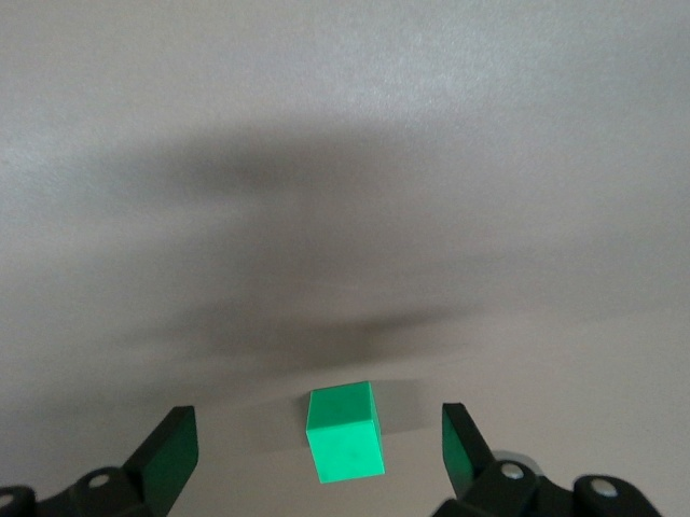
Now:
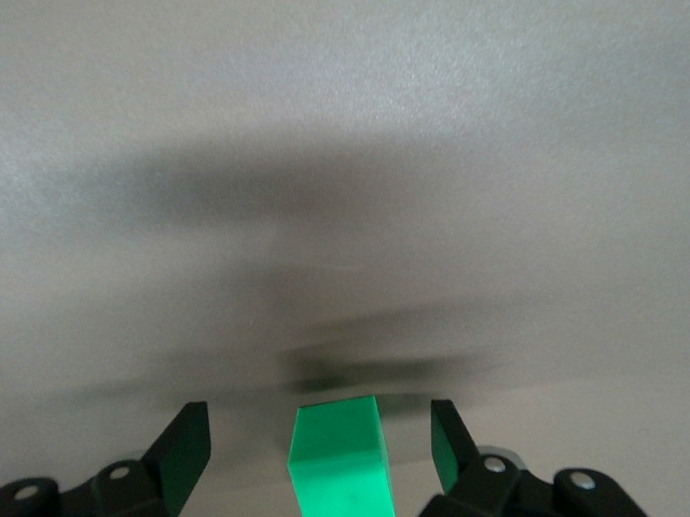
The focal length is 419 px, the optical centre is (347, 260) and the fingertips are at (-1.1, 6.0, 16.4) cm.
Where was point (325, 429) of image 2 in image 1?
[334, 404]
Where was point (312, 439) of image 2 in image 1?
[323, 413]
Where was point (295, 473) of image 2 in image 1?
[311, 437]
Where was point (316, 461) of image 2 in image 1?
[326, 428]
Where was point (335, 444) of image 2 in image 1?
[342, 414]
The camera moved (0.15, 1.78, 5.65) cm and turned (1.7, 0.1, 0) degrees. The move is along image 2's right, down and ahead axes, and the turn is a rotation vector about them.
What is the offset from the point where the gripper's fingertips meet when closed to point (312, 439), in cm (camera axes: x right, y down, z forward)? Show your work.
Same point in image 1: (323, 413)
Lens distortion: small
Without the rotation = (323, 413) rotated by (-1.7, -0.1, 0) degrees = (322, 427)
Shift in y = 427 − 439 = -12 px
Pixels from centre = 427 − 260 = 167 px
Depth = (focal length × move down − pixels from centre × move ahead) ÷ shift = (419 × 1.78 − 167 × 5.65) ÷ (-12) = (745.82 − 943.55) ÷ (-12) = -197.73 ÷ (-12) = 16.5 cm
Right of the camera = (x − centre x) × depth ÷ focal length = (312 − 347) × 16.5 ÷ 419 = -1.4 cm
Down from the camera = (y − centre y) × depth ÷ focal length = (439 − 260) × 16.5 ÷ 419 = 7.0 cm
From the fingertips = (right, down, depth) − fingertips = (-1.4, 7.0, 16.5) − (-1.1, 6.0, 16.4) = (-0.3, 1.0, 0.1) cm
If I closed now, would that point be between the fingertips? maybe
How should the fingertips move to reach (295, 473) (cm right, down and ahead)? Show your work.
Same point in image 1: (311, 437)
Lens distortion: small
Without the rotation = (311, 437) rotated by (-1.7, -0.1, 0) degrees = (310, 452)
Shift in y = 452 − 473 = -21 px
Pixels from centre = 452 − 260 = 192 px
Depth = (focal length × move down − pixels from centre × move ahead) ÷ shift = (419 × 1.78 − 192 × 5.65) ÷ (-21) = (745.82 − 1084.8) ÷ (-21) = -338.98 ÷ (-21) = 16.1 cm
Right of the camera = (x − centre x) × depth ÷ focal length = (295 − 347) × 16.1 ÷ 419 = -2.0 cm
Down from the camera = (y − centre y) × depth ÷ focal length = (473 − 260) × 16.1 ÷ 419 = 8.2 cm
From the fingertips = (right, down, depth) − fingertips = (-2.0, 8.2, 16.1) − (-1.1, 6.0, 16.4) = (-0.9, 2.2, -0.3) cm
If I closed now, would that point be between the fingertips? no
